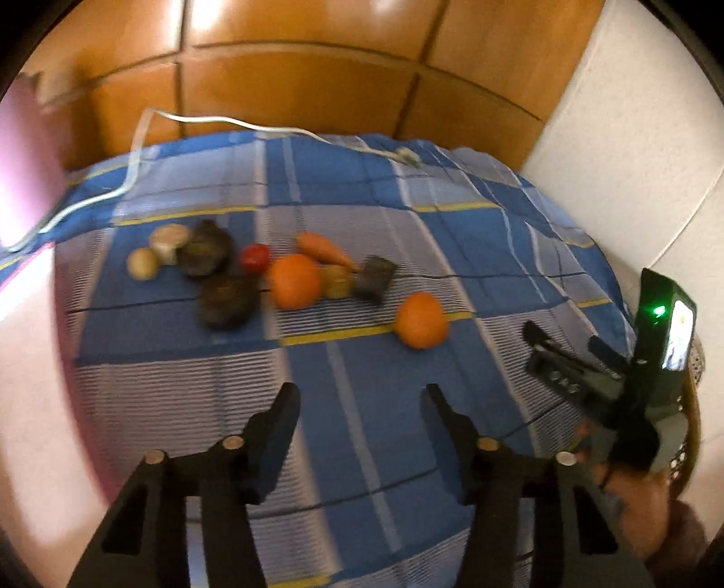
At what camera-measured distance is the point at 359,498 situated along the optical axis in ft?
0.443

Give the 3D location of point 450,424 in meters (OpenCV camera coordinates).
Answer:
(0.031, 0.037, 0.086)

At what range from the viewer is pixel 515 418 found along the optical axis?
18.6 cm

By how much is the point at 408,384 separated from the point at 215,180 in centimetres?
29.8

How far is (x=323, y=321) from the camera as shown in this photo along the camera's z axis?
201 millimetres

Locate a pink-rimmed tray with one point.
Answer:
(27, 362)

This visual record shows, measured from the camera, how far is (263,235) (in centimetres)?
23.7

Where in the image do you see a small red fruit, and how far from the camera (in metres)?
(254, 258), 0.200 metres

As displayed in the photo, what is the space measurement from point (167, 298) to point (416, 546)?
0.244m

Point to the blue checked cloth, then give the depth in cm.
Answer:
(362, 407), 17.0 cm

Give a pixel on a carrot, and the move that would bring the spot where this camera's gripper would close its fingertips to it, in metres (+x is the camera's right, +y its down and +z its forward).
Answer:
(322,250), offset (-0.030, -0.089, 0.095)

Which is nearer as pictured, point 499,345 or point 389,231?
point 499,345

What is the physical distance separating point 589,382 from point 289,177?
1.138 ft

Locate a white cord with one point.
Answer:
(217, 120)

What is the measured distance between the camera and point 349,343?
19.6cm

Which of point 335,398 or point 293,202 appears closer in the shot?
point 335,398

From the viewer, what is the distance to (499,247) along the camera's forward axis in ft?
1.049

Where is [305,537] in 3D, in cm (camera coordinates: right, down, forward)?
(-3.0, 12.2, 11.4)

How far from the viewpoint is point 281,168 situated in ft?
0.989

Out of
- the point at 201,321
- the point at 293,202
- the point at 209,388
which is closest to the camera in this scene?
the point at 209,388

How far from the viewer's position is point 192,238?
0.183 m

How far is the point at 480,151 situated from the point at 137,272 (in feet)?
2.175
